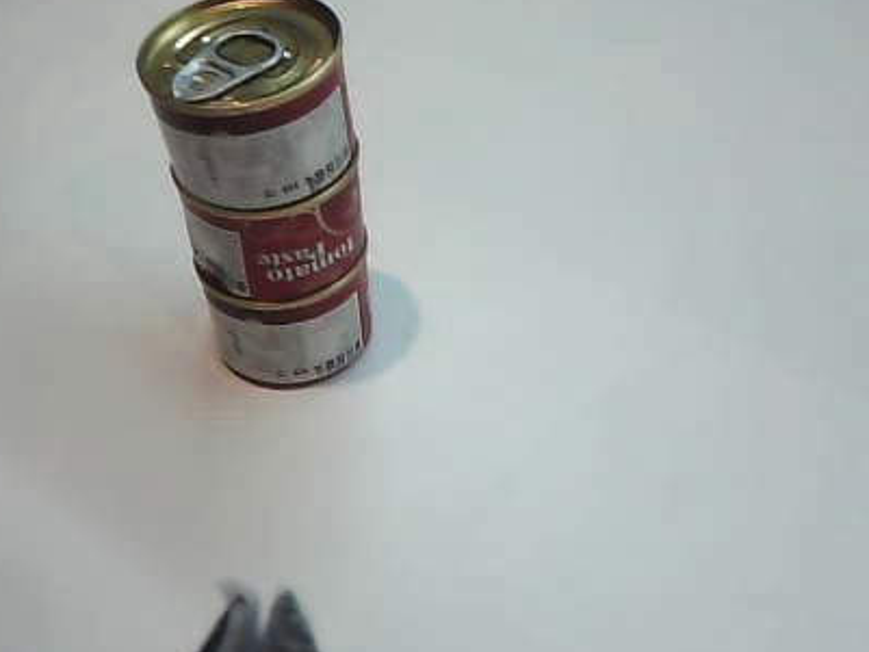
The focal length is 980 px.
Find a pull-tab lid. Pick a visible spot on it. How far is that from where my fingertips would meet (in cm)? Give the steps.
Where the fingertips would meet: at (269, 610), depth ≈ 9.6 cm
Pull-tab lid: at (245, 50), depth ≈ 25.9 cm
Ahead = object depth - fingertip depth = 25.9 - 9.6 = 16.3 cm
Right of the fingertips ≈ -2.1 cm
Down from the fingertips ≈ -8.3 cm
Straight-line distance = sqrt(ahead^2 + right^2 + down^2) = sqrt(16.3^2 + (-2.1)^2 + (-8.3)^2) = 18.4 cm
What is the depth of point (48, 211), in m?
0.391
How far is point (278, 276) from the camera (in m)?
0.279
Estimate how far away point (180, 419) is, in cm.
30.2
